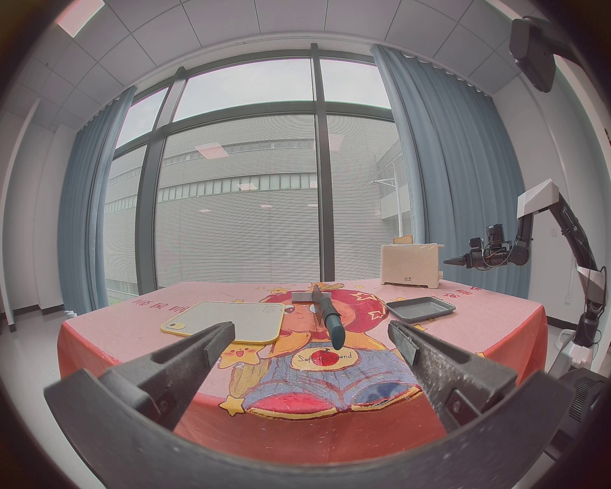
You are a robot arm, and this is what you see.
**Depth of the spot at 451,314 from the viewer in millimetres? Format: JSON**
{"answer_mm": 282}

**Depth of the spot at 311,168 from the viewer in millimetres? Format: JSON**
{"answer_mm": 1121}

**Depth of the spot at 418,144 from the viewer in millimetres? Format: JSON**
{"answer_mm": 835}

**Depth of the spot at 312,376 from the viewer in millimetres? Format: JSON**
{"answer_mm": 176}

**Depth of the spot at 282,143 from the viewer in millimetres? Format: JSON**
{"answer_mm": 1119}

